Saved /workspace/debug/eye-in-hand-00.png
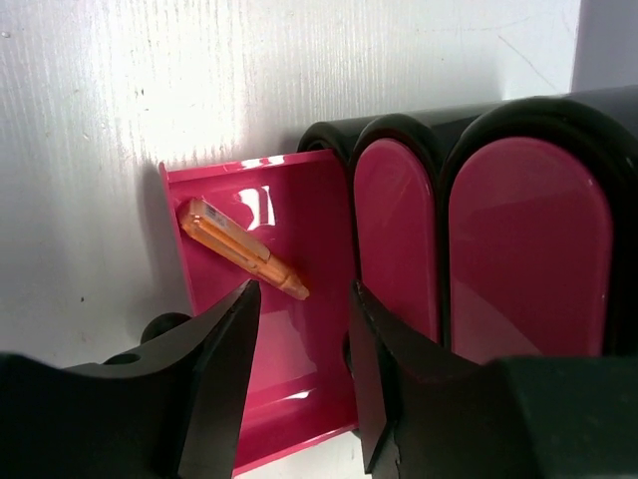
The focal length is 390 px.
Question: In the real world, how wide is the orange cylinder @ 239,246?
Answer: ~0.017 meters

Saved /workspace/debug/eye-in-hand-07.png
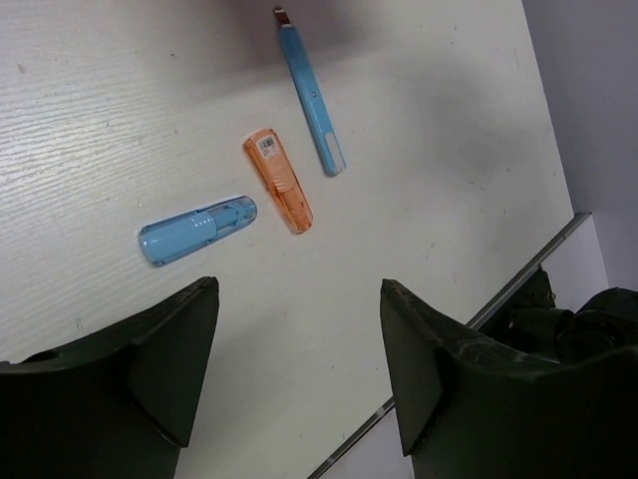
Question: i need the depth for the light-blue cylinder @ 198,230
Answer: ~0.265 meters

